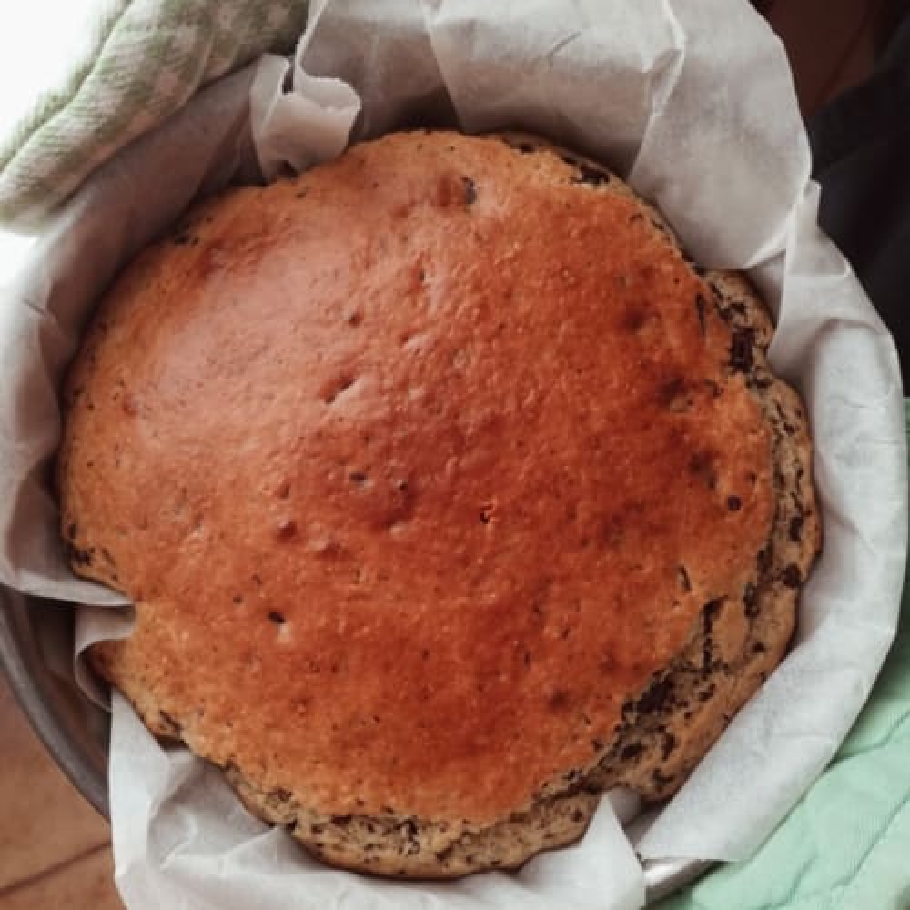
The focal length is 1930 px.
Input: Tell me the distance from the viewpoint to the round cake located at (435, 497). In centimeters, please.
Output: Approx. 53.4 centimeters
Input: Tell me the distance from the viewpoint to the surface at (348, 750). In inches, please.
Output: Approx. 21.3 inches
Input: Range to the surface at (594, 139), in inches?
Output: Approx. 23.0 inches
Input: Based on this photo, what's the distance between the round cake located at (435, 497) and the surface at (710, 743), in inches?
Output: Approx. 4.4 inches
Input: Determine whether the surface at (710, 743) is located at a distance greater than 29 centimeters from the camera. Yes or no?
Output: Yes
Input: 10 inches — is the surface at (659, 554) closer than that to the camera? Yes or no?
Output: No
